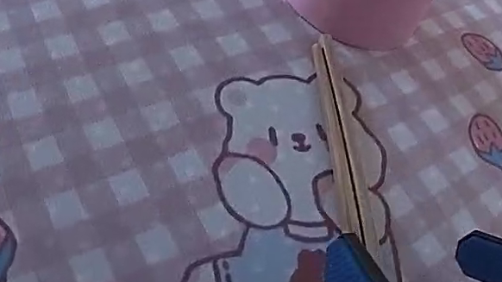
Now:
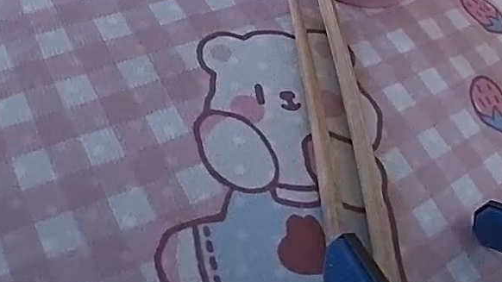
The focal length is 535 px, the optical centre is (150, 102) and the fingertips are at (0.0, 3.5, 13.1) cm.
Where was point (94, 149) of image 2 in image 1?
[121, 190]
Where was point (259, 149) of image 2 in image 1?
[273, 188]
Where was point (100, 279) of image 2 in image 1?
out of view
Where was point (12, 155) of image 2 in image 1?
[45, 195]
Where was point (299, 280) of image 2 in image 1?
out of view
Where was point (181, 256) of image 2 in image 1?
out of view
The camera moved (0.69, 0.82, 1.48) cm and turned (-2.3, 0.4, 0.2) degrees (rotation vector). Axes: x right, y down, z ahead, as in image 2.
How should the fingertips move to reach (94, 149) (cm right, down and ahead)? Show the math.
Same point in image 1: (121, 190)
Lens distortion: small
Without the rotation = (121, 190) rotated by (2.3, -0.4, -0.2) degrees = (118, 168)
Parallax in x = 118 - 94 = 24 px
Pixels from centre = 118 - 150 = -32 px
Depth = (focal length · move right - pixels from centre · move ahead) / parallax = (535 · 0.69 - (-32) · 1.48) / 24 = (369.15 - (-47.36)) / 24 = 416.51 / 24 = 17.4 cm
Right of the camera = (x - centre x) · depth / focal length = (94 - 150) · 17.4 / 535 = -1.8 cm
Down from the camera = (y - centre y) · depth / focal length = (149 - 102) · 17.4 / 535 = 1.5 cm
From the fingertips = (right, down, depth) - fingertips = (-1.8, 1.5, 17.4) - (0.0, 3.5, 13.1) = (-1.8, -2.0, 4.3) cm
If I closed now, would that point be between the fingertips? no
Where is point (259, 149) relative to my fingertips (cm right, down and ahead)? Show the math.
Same point in image 1: (273, 188)
Lens distortion: too large to triangulate
Depth by eye ≈ 18.2 cm
Right of the camera = (x - centre x) · depth / focal length = (259 - 150) · 18.2 / 535 = 3.7 cm
Down from the camera = (y - centre y) · depth / focal length = (149 - 102) · 18.2 / 535 = 1.6 cm
From the fingertips = (right, down, depth) - fingertips = (3.7, 1.6, 18.2) - (0.0, 3.5, 13.1) = (3.7, -1.9, 5.1) cm
If I closed now, would that point be between the fingertips? no
